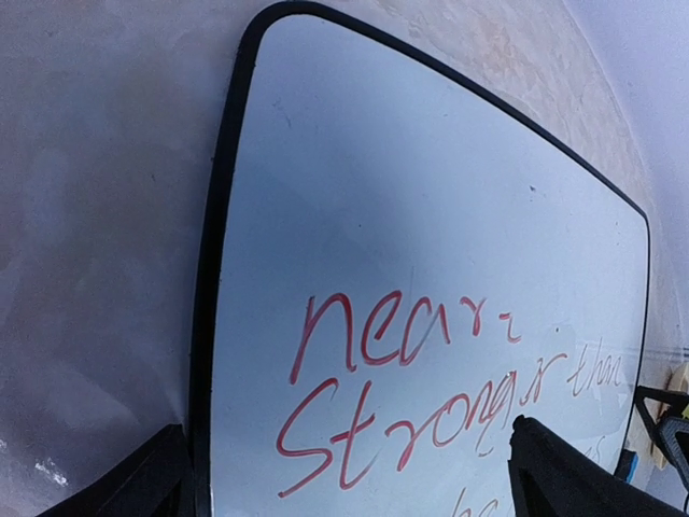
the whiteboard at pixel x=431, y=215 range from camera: 143 mm.
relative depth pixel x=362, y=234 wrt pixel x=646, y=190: -213 mm.
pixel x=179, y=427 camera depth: 92 mm.
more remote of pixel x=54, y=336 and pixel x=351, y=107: Pixel x=351, y=107.
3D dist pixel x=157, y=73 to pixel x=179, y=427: 101 mm.
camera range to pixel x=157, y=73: 93 mm.
